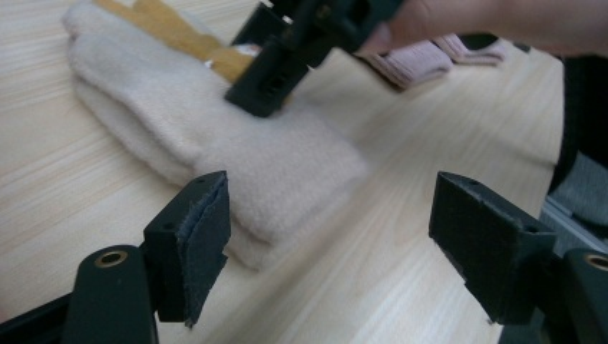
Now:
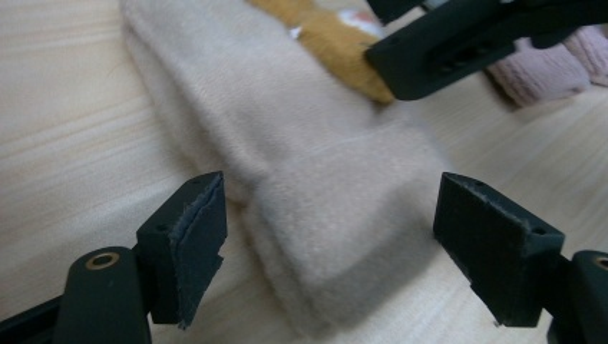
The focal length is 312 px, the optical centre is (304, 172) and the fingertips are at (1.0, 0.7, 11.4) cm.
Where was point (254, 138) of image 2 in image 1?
[187, 131]
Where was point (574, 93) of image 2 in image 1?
[444, 73]
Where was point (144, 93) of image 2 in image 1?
[97, 129]
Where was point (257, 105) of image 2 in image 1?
[187, 109]
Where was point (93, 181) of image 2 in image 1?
[68, 197]
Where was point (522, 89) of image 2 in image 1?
[399, 75]
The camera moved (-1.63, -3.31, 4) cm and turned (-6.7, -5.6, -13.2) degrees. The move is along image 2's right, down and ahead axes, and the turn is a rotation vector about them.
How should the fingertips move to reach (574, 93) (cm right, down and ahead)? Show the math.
In image 1: (444, 73)
Lens distortion: small
Without the rotation = (444, 73) rotated by (6.7, 5.6, 13.2) degrees = (515, 67)
Parallax in x = 515 - 574 = -59 px
Pixels from centre = 515 - 304 = 211 px
Depth = (focal length * move right - pixels from centre * move ahead) / parallax = (312 * (-1.63) - 211 * 4) / (-59) = (-508.56 - 844) / (-59) = -1352.56 / (-59) = 22.9 cm
Right of the camera ~ 20.0 cm
Down from the camera ~ -5.8 cm
Offset = (right, down, depth) - fingertips = (20.0, -5.8, 22.9) - (1.0, 0.7, 11.4) = (19.0, -6.5, 11.5) cm
Would closing now pinch that exact spot? no
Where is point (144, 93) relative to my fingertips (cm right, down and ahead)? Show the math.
In image 1: (97, 129)
Lens distortion: small
Without the rotation = (97, 129) rotated by (6.7, 5.6, 13.2) degrees = (151, 53)
Parallax in y = 53 - 93 = -40 px
Pixels from centre = 53 - 172 = -119 px
Depth = (focal length * move down - pixels from centre * move ahead) / parallax = (312 * (-3.31) - (-119) * 4) / (-40) = (-1032.72 - (-476)) / (-40) = -556.72 / (-40) = 13.9 cm
Right of the camera = (x - centre x) * depth / focal length = (144 - 304) * 13.9 / 312 = -7.1 cm
Down from the camera = (y - centre y) * depth / focal length = (93 - 172) * 13.9 / 312 = -3.5 cm
Offset = (right, down, depth) - fingertips = (-7.1, -3.5, 13.9) - (1.0, 0.7, 11.4) = (-8.1, -4.2, 2.5) cm
Would closing now pinch that exact spot? no
